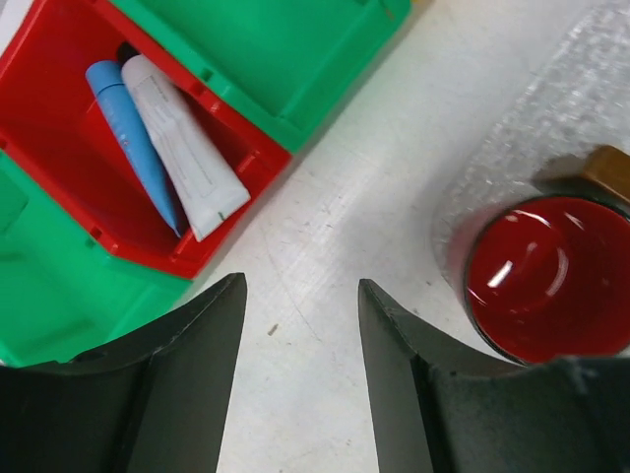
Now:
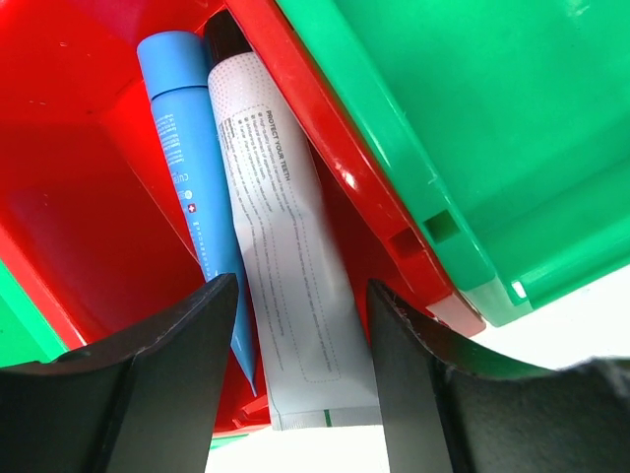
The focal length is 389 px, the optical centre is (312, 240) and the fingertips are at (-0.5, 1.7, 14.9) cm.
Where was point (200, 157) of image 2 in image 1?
[126, 115]
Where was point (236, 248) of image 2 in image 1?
[153, 152]
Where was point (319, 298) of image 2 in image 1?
[196, 151]
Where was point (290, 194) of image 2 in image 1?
[170, 108]
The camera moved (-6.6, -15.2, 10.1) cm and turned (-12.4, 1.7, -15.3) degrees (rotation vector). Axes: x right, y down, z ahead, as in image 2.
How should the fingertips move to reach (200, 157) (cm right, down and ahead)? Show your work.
Same point in image 1: (126, 115)
Lens distortion: small
Corrected for the turn = (126, 115) rotated by (12.4, -1.7, 15.3) degrees = (146, -43)
Parallax in y = -43 − 157 = -200 px
Pixels from centre = -43 − 240 = -283 px
Depth = (focal length × move down − pixels from centre × move ahead) ÷ parallax = (389 × (-15.2) − (-283) × 10.1) ÷ (-200) = (-5912.8 − (-2858.3)) ÷ (-200) = -3054.5 ÷ (-200) = 15.3 cm
Right of the camera = (x − centre x) × depth ÷ focal length = (200 − 312) × 15.3 ÷ 389 = -4.4 cm
Down from the camera = (y − centre y) × depth ÷ focal length = (157 − 240) × 15.3 ÷ 389 = -3.3 cm
From the fingertips = (right, down, depth) − fingertips = (-4.4, -3.3, 15.3) − (-0.5, 1.7, 14.9) = (-3.9, -5.0, 0.4) cm
If I closed now, would that point be between the fingertips? no
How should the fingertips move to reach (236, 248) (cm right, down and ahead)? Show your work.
Same point in image 1: (153, 152)
Lens distortion: small
Corrected for the turn = (153, 152) rotated by (12.4, -1.7, 15.3) degrees = (168, 10)
Parallax in y = 10 − 248 = -238 px
Pixels from centre = 10 − 240 = -230 px
Depth = (focal length × move down − pixels from centre × move ahead) ÷ parallax = (389 × (-15.2) − (-230) × 10.1) ÷ (-238) = (-5912.8 − (-2323)) ÷ (-238) = -3589.8 ÷ (-238) = 15.1 cm
Right of the camera = (x − centre x) × depth ÷ focal length = (236 − 312) × 15.1 ÷ 389 = -3.0 cm
Down from the camera = (y − centre y) × depth ÷ focal length = (248 − 240) × 15.1 ÷ 389 = 0.3 cm
From the fingertips = (right, down, depth) − fingertips = (-3.0, 0.3, 15.1) − (-0.5, 1.7, 14.9) = (-2.5, -1.4, 0.2) cm
If I closed now, would that point be between the fingertips? maybe
